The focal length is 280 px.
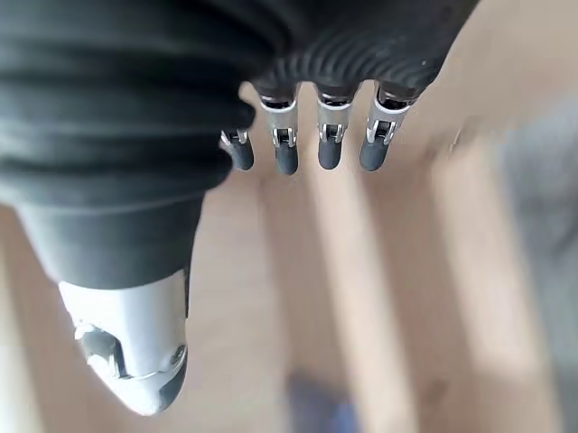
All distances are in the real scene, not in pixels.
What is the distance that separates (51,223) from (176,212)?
2.5 cm

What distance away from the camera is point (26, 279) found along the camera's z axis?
18.2cm

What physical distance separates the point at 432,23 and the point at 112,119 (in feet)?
0.248

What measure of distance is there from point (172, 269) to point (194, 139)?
0.033 m

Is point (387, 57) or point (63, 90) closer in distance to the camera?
point (63, 90)

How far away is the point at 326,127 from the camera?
15.9 centimetres

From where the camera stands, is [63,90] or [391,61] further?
[391,61]

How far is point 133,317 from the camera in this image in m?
0.071

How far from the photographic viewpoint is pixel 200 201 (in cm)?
7.6

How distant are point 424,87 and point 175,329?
4.31 inches

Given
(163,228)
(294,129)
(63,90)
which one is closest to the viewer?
(63,90)

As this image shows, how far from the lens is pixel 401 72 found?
0.084m

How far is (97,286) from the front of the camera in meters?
0.067

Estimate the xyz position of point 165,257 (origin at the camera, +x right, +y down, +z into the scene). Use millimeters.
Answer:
(-28, 7, 72)

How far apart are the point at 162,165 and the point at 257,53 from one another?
3.3cm

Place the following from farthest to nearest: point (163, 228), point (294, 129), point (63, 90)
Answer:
point (294, 129) → point (163, 228) → point (63, 90)

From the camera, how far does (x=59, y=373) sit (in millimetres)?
193

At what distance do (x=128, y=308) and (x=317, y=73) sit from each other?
3.15 inches

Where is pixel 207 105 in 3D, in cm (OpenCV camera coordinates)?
(-1.5, -2.7, 6.1)

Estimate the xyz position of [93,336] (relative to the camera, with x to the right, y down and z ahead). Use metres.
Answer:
(-0.047, 0.027, 0.074)

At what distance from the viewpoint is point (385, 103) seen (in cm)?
12.5

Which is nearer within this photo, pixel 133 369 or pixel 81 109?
pixel 81 109

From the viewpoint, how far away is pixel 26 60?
0.147 ft
